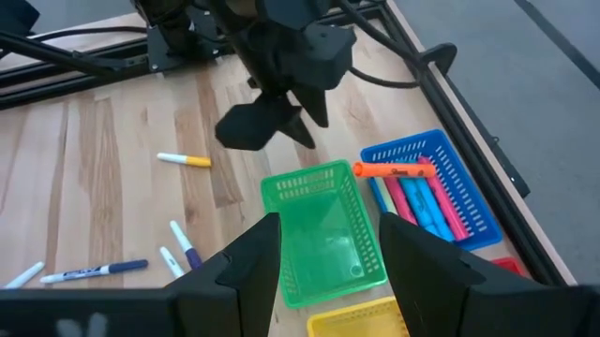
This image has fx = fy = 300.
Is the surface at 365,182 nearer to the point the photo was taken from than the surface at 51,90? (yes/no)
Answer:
yes
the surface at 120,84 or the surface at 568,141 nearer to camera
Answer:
surface at 120,84
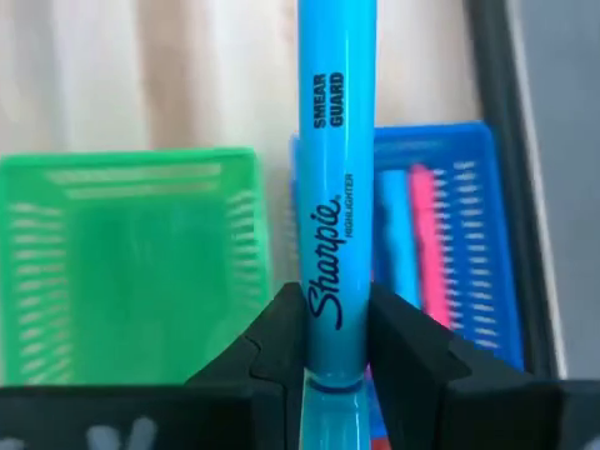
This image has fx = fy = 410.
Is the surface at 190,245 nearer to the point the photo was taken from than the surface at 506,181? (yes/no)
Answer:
yes
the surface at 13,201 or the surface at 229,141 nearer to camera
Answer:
surface at 13,201
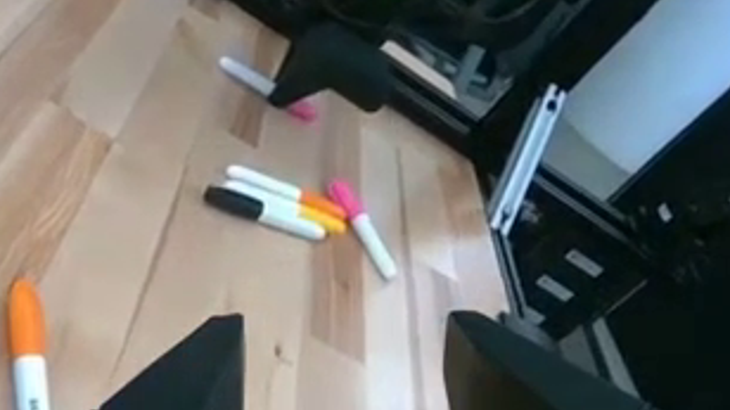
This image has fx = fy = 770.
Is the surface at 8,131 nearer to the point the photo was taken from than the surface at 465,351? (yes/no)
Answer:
no
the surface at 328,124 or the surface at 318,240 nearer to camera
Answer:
surface at 318,240
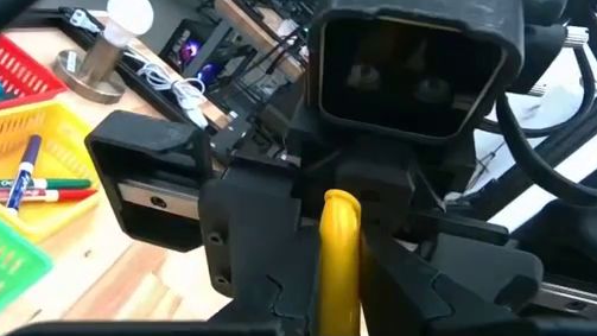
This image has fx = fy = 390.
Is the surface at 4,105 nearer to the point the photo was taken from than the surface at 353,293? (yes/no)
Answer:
no
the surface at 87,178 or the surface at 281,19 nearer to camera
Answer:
surface at 87,178
